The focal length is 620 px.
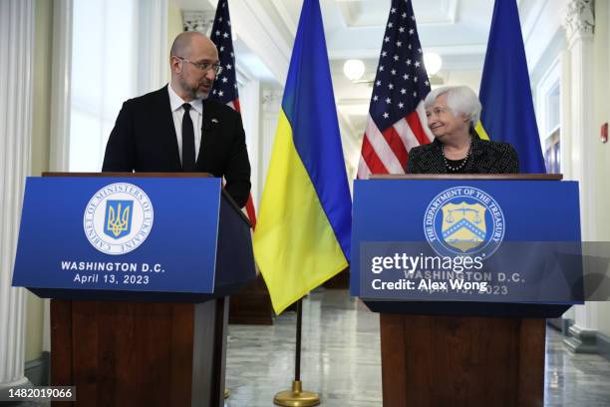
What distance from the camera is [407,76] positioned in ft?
13.1

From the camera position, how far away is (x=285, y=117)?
3.53 metres

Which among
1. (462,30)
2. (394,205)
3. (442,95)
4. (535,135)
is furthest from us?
(462,30)

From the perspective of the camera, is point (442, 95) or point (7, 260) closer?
point (442, 95)

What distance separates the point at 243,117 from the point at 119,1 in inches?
161

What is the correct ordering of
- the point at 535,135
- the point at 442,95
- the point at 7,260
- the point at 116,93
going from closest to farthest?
the point at 442,95 → the point at 7,260 → the point at 535,135 → the point at 116,93

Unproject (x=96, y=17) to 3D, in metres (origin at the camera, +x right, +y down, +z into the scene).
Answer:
(-1.58, -1.41, 4.68)

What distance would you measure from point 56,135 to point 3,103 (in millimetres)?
493

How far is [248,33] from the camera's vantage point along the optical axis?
745 cm

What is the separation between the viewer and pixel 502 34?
4.02m

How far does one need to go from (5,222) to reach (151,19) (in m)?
2.72

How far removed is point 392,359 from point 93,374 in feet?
2.96

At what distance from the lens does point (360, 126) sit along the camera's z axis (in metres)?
17.5

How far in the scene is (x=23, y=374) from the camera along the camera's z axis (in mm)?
3316

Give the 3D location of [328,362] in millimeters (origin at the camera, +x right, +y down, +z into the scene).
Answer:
(183, 1242, 4828)

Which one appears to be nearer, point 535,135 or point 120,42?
point 535,135

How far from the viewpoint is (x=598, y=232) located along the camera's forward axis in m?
5.53

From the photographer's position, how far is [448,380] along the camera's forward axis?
190 centimetres

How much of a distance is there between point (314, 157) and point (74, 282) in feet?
6.43

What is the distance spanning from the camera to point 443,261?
1.76 meters

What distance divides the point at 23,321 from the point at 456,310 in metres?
2.47

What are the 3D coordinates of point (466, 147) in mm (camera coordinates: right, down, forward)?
(659, -229, 2516)

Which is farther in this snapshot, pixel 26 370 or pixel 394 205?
pixel 26 370
